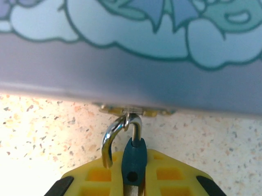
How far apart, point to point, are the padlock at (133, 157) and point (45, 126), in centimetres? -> 6.1 cm
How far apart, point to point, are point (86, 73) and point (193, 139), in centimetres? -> 9.0 cm
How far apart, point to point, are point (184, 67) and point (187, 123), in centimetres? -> 7.1 cm
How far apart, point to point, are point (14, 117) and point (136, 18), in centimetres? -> 9.8 cm
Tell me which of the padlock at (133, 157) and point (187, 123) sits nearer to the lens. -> the padlock at (133, 157)
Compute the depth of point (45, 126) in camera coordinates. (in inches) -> 3.9 in
